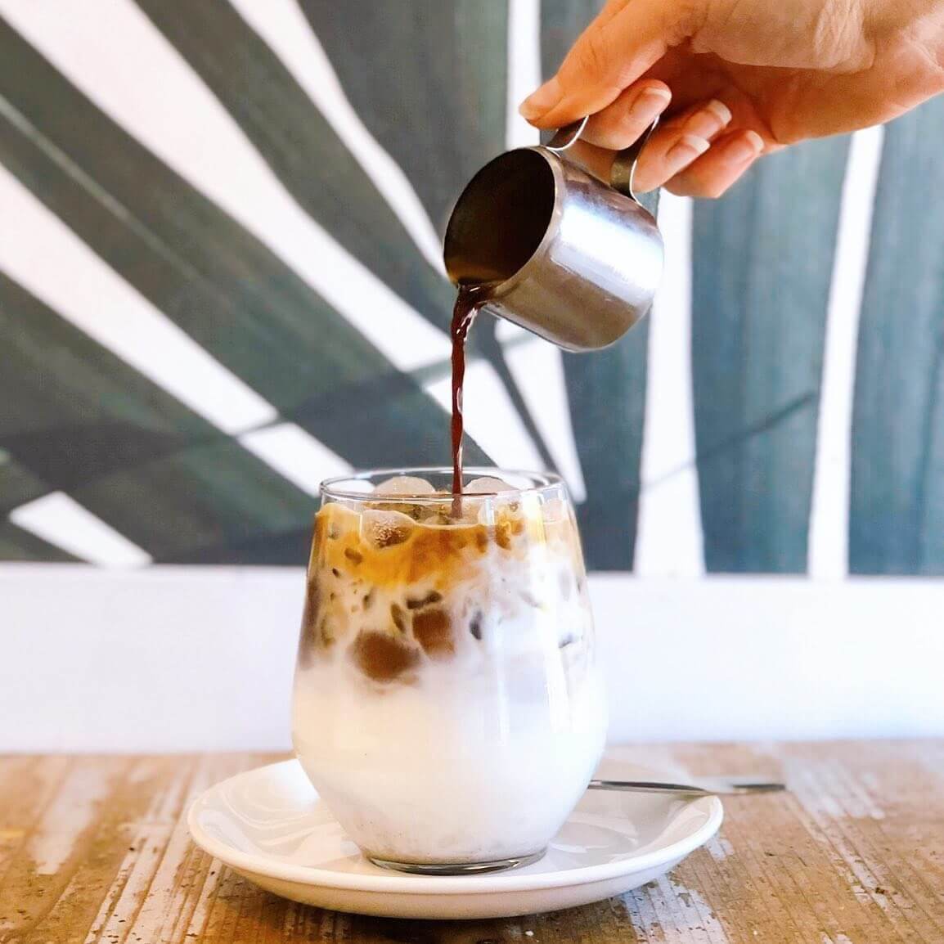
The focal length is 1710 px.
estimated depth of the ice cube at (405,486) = 0.48 metres.
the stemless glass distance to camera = 0.44 metres.
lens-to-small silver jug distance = 0.47 metres.
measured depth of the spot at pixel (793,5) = 0.50 metres.
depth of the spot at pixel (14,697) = 0.63 metres.
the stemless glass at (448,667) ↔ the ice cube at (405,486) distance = 0.06 metres.
